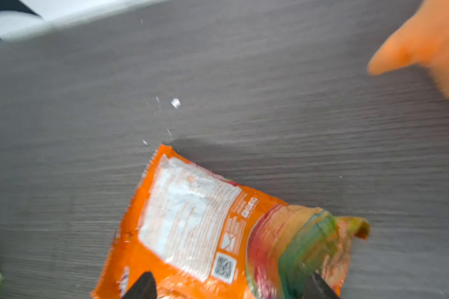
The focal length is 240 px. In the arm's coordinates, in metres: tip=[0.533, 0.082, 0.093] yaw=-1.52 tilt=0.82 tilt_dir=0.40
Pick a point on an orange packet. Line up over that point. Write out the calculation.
Orange packet: pixel (217, 239)
Going straight down, the gripper lands at: (249, 270)
Error right in the picture ≈ -0.017 m
Error up in the picture ≈ 0.013 m
Picture right, in the arm's axes = (cos(yaw), sin(yaw)) = (cos(-1.52), sin(-1.52)) = (0.051, -0.999)
Picture up, in the arm's axes = (-sin(yaw), cos(yaw)) = (0.999, 0.051)
Move = error right * picture right + error up * picture up = -0.017 * (0.051, -0.999) + 0.013 * (0.999, 0.051) = (0.012, 0.018) m
Goal = tip + move = (0.533, 0.082) + (0.012, 0.018) = (0.545, 0.100) m
Distance to move = sqrt(0.012^2 + 0.018^2) = 0.022 m
Lined up before moving (within 0.02 m)? 0.022 >= 0.02, so no
